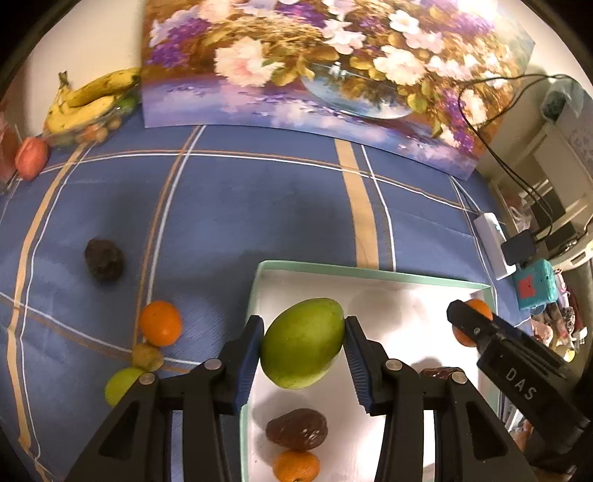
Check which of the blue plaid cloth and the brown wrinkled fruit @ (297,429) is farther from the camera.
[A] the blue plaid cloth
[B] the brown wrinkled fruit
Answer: [A] the blue plaid cloth
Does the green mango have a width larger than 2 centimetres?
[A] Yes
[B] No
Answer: [A] Yes
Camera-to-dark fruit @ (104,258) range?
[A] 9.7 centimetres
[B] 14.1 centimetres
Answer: [B] 14.1 centimetres
